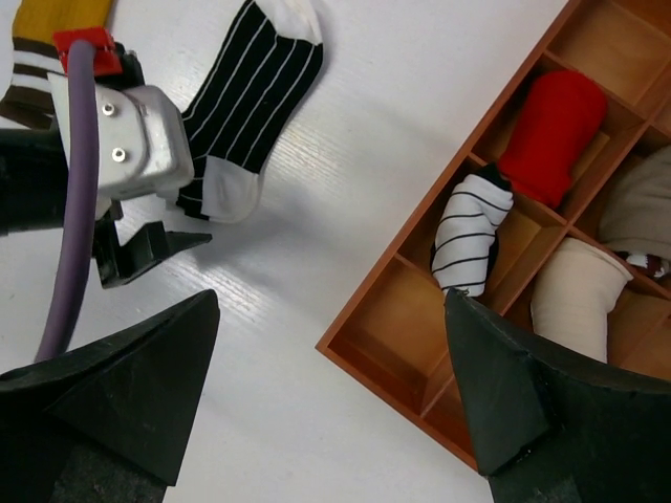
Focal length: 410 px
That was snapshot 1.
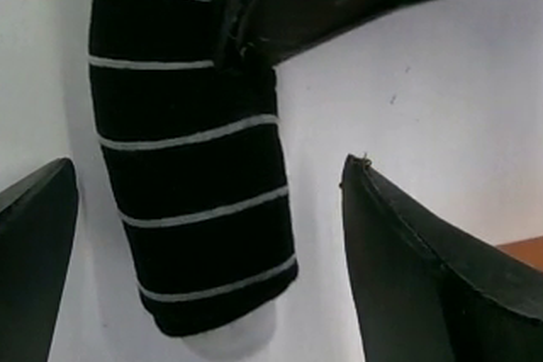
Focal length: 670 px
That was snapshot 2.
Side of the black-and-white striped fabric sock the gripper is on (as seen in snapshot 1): left
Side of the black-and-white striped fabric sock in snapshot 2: left.
